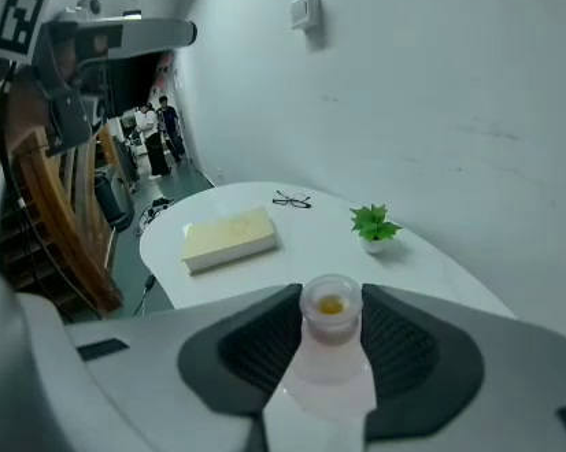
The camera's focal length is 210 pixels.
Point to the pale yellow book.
x=230, y=239
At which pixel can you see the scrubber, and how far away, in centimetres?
no scrubber visible
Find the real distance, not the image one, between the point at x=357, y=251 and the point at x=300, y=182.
approximately 47.2 cm
